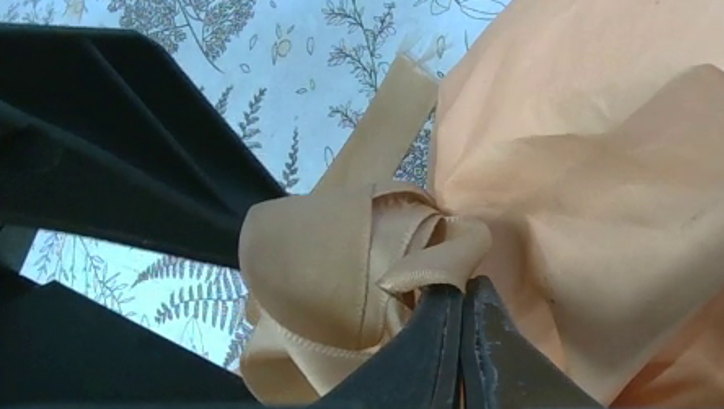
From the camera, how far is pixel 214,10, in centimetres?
Maybe 33.4 centimetres.

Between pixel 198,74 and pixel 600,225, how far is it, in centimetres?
Looks like 24.1 centimetres.

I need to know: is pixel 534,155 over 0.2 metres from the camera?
no

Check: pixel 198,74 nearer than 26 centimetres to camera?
no

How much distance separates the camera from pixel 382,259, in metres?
It's about 0.146 metres away.

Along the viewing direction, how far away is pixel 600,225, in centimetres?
The depth is 12.8 centimetres.

